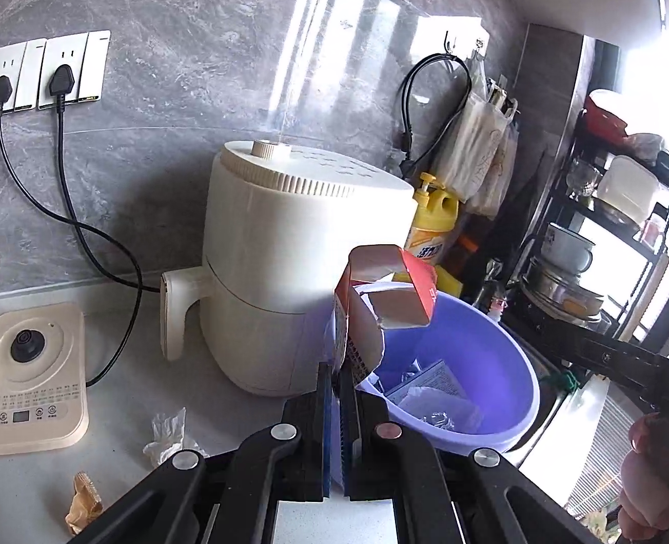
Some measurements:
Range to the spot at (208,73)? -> about 0.320 m
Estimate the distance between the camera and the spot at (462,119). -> about 0.538 m
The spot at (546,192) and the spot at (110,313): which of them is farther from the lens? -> the spot at (546,192)
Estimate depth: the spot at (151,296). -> about 0.414 m
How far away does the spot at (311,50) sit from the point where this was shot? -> about 0.373 m
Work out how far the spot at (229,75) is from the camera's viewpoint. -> about 0.337 m
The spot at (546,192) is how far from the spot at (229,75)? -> about 0.703 m
